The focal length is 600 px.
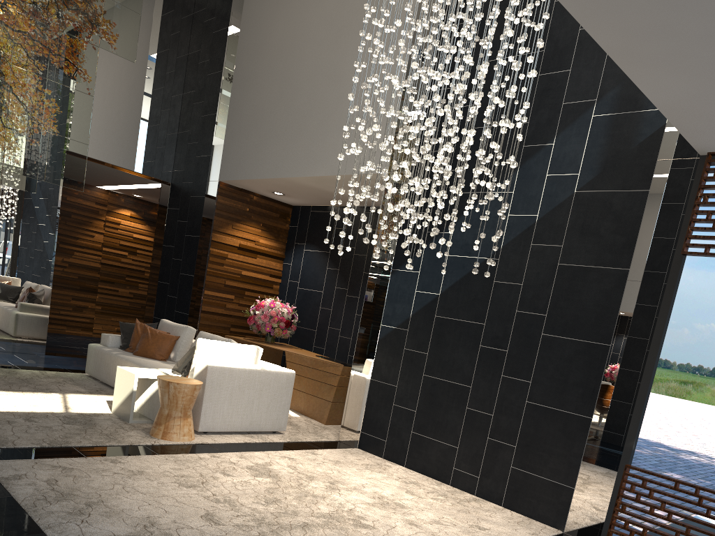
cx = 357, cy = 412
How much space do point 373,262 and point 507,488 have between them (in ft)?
8.83

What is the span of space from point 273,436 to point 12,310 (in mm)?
4599

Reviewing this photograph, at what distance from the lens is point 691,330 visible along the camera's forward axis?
13.4 ft

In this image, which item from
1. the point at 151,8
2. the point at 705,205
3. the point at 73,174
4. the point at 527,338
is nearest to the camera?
the point at 705,205

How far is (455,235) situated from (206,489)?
3.17 m

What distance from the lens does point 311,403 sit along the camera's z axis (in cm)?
751

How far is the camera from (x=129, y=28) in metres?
7.43

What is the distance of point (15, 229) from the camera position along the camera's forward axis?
7.91 metres

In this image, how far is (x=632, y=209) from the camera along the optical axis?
4.36m

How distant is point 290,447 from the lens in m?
5.79

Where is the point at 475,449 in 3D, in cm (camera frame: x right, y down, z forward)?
(103, 33, 526)

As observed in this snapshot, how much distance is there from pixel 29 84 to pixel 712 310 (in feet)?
24.2

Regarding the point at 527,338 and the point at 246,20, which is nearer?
the point at 527,338

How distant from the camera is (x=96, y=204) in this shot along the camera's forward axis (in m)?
11.3

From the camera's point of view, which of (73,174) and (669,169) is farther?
(73,174)

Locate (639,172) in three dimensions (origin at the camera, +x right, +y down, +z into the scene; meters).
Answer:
(2.03, -1.73, 4.33)

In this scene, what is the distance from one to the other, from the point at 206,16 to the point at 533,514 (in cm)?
825

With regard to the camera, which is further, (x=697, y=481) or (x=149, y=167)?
(x=149, y=167)

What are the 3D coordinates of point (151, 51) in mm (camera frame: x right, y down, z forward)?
(-2926, -5116, 8538)

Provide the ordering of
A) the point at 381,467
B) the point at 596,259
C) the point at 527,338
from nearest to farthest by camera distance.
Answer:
the point at 596,259 → the point at 527,338 → the point at 381,467

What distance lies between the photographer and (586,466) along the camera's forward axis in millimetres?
4565

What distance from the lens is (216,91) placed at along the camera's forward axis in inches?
328

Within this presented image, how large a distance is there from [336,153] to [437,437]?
3.37 metres
